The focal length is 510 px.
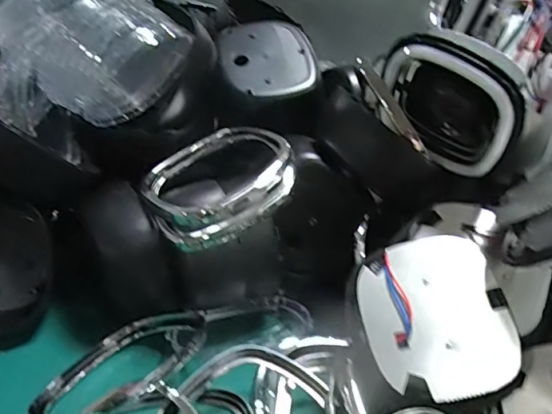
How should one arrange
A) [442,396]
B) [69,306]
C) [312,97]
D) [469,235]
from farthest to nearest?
[312,97], [69,306], [469,235], [442,396]

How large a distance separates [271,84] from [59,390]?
38.9 cm

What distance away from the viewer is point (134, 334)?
0.523 meters

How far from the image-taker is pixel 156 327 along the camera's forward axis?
52.1 cm

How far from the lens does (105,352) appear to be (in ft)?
1.677

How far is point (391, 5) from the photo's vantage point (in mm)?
972

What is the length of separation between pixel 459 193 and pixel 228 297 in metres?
0.272

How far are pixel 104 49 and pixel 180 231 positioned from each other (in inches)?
7.22

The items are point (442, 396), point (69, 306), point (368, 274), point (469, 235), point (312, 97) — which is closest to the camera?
point (442, 396)

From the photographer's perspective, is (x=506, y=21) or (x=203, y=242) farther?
(x=506, y=21)

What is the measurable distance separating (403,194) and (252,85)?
0.212m

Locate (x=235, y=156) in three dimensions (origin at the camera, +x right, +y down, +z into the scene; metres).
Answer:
(-0.051, -0.064, 0.634)

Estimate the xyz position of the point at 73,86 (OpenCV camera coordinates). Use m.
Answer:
(-0.197, -0.117, 0.492)

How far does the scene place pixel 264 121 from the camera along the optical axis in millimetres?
628

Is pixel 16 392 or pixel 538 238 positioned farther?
pixel 16 392

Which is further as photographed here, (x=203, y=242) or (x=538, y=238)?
(x=203, y=242)

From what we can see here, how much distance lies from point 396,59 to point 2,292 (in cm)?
49.2

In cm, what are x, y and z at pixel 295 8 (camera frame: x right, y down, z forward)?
(3.7, -38.6, 98.5)

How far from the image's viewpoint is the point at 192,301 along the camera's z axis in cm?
51.4

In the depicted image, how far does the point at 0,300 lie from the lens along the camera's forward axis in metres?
0.573

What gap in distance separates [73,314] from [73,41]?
11.04 inches

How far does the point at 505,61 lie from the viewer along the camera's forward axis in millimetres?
447

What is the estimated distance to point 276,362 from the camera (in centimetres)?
45.7
